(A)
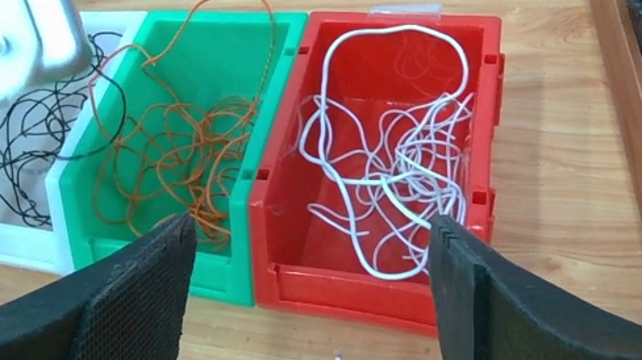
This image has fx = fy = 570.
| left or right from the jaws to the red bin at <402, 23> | right |
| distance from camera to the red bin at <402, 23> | 13.6 in |
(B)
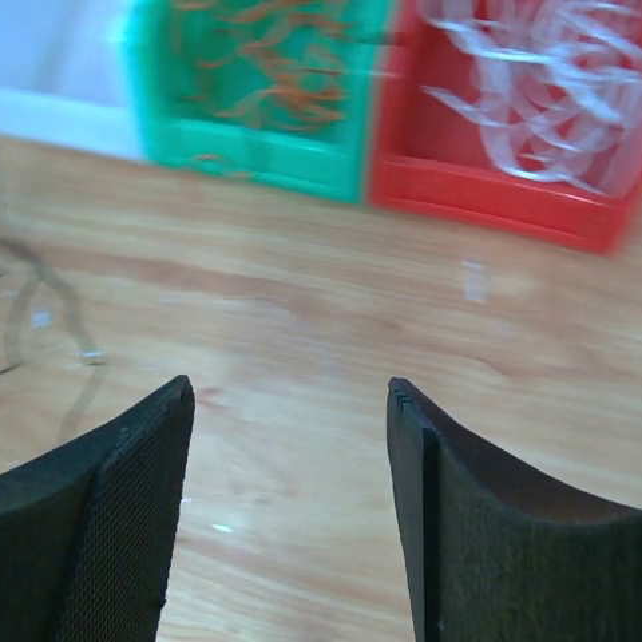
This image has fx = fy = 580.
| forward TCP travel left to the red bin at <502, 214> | 5.1 in |
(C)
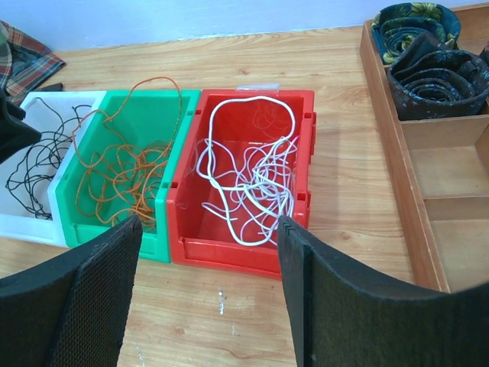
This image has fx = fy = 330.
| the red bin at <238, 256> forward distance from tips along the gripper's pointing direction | 2.2 in |
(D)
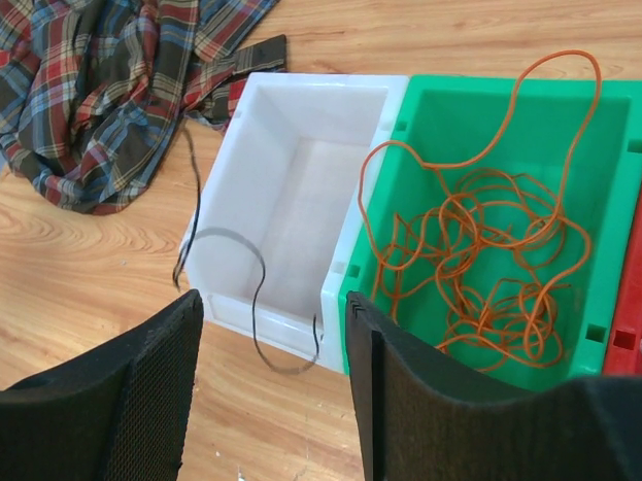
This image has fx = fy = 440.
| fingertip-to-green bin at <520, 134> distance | 7.9 in |
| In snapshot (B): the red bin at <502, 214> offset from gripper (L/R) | 3.7 in right |
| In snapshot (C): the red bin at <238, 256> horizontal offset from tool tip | 0.8 in right |
